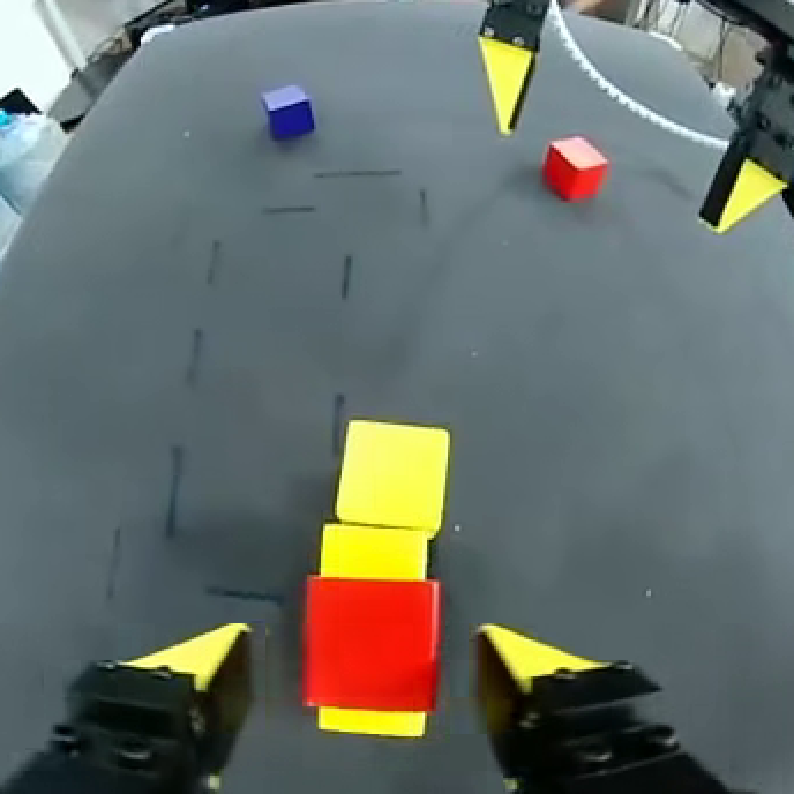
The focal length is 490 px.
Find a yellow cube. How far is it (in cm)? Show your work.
Position in the image: (393, 474)
Endpoints: (342, 472), (443, 483)
Span in pixels = √((443 − 342)² + (483 − 472)²) = 102 px
Actual span ≈ 3.0 cm
Distance = focal length × actual span / span in pixels = 490 × 3.0 / 102 = 14.4 cm
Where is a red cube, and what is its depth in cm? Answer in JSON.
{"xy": [573, 162], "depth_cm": 24.8}
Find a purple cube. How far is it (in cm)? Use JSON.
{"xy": [289, 109], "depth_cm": 28.9}
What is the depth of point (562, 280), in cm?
25.7
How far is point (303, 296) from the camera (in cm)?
26.6
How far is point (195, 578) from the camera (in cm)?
22.5
